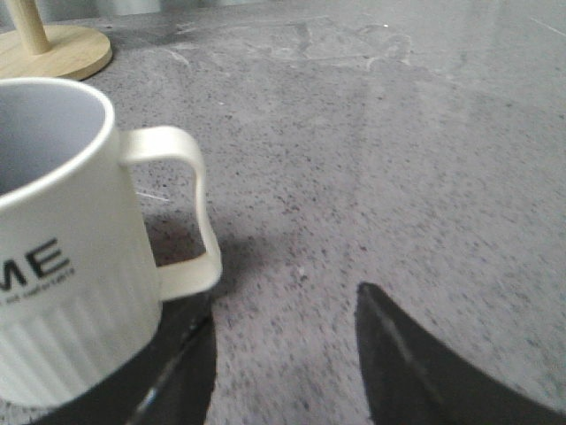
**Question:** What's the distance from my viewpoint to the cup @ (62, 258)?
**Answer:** Approx. 12.6 cm.

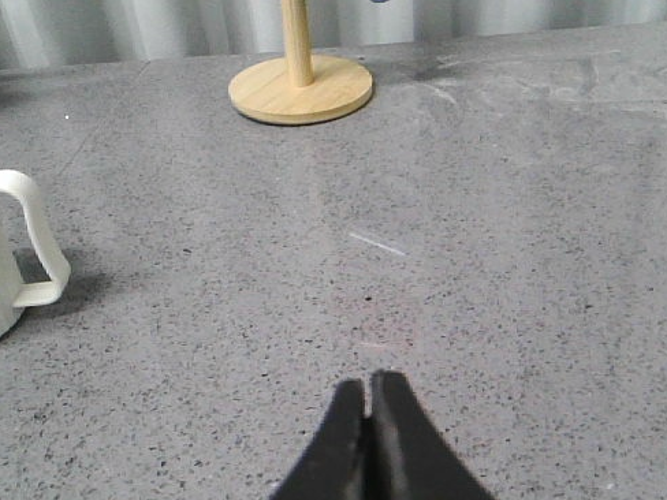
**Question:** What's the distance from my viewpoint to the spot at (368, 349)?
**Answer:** Approx. 33.3 cm.

